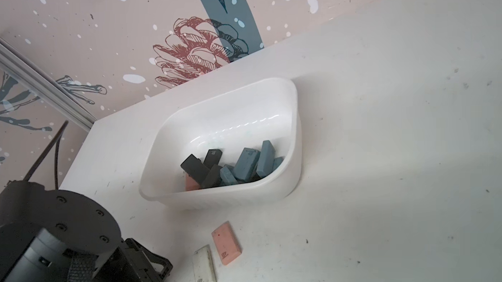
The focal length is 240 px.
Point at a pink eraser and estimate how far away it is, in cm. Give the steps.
Pixel: (222, 236)
Edges: (218, 227), (233, 260)
Span in the image = √((233 − 218)² + (260 − 227)²) = 36 px
Real span ≈ 4.5 cm
Distance = focal length × real span ÷ span in the image = 240 × 4.5 ÷ 36 = 30.0 cm
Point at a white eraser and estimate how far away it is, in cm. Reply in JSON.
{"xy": [203, 267], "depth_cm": 30.5}
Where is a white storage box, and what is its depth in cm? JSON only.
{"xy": [251, 114], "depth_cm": 38.5}
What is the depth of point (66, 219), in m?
0.153
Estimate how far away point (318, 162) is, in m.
0.308
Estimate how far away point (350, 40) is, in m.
0.387
